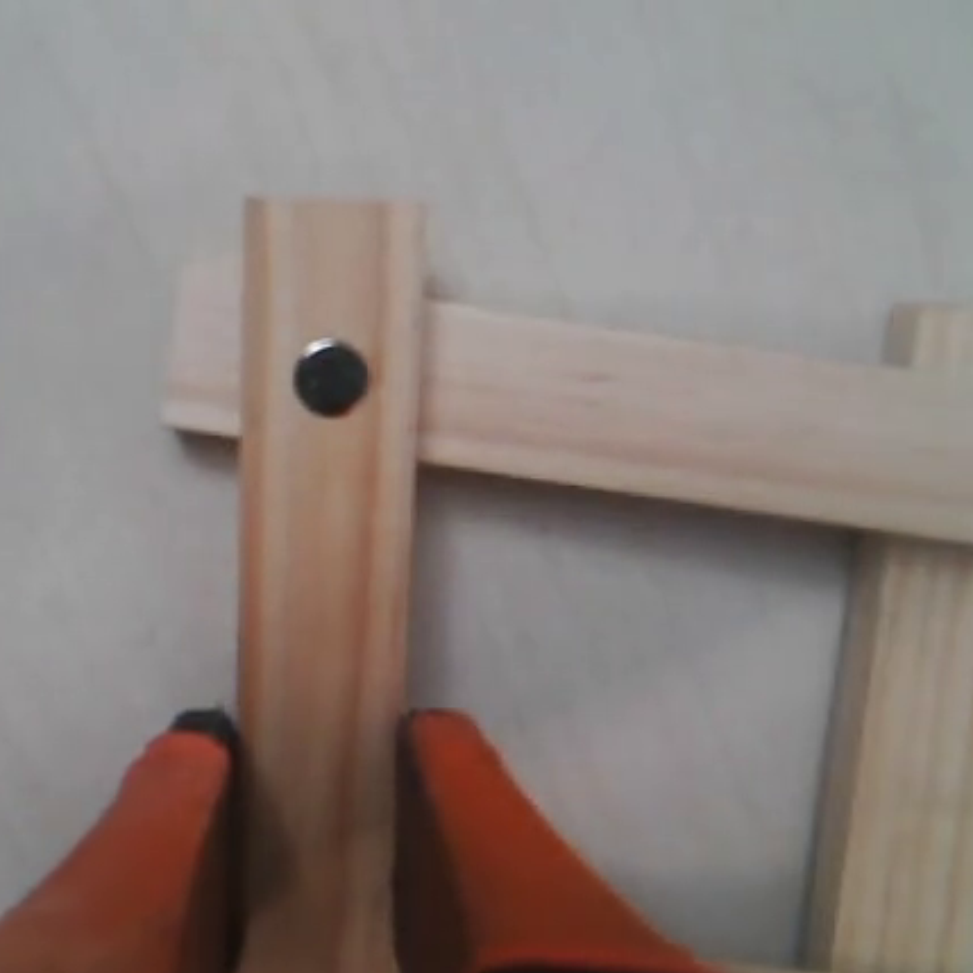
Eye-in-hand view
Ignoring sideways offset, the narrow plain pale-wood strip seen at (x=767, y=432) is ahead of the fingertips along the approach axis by 1.2cm.
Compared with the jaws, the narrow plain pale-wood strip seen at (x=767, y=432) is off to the right.
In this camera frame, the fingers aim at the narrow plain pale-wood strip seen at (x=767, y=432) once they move up.
